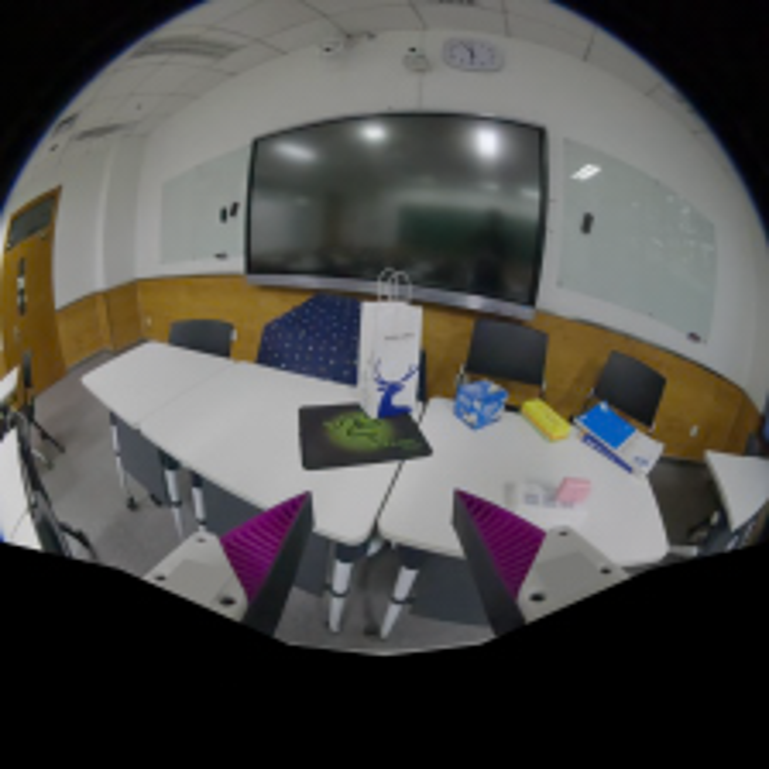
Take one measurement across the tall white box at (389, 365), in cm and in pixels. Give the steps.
True size ≈ 29.0 cm
Edge pixels: (389, 300), (389, 413)
Size in pixels = 413 - 300 = 113 px
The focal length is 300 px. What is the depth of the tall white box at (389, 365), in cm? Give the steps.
Distance from the camera = focal length · true size / size in pixels = 300 · 29.0 / 113 = 77.0 cm
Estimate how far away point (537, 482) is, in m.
0.591
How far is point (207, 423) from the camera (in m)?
0.691
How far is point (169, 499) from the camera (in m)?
0.925
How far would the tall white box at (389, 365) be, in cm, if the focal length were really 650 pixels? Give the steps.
Distance from the camera = focal length · true size / size in pixels = 650 · 29.0 / 113 = 166.8 cm
